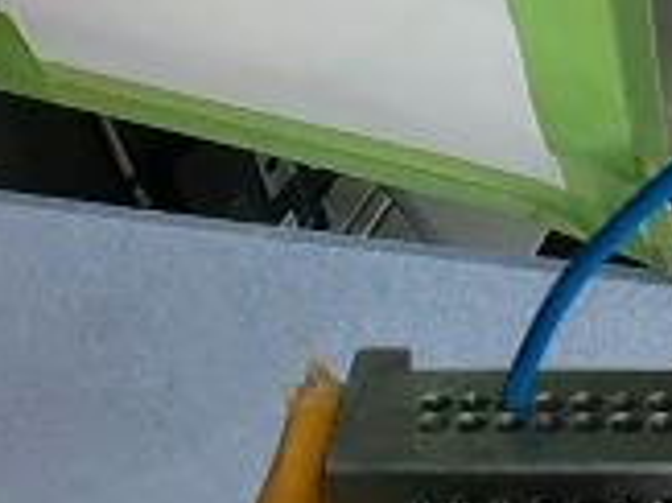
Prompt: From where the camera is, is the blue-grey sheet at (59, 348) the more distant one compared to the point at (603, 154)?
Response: Yes

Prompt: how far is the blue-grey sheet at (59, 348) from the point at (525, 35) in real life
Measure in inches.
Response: Somewhere around 12 in.

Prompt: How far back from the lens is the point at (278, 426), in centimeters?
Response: It's about 54 cm away.

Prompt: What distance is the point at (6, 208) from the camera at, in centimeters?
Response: Estimated at 51 cm.

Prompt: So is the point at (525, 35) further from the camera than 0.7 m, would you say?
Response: No

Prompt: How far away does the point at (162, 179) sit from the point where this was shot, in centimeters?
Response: The camera is 94 cm from the point at (162, 179).

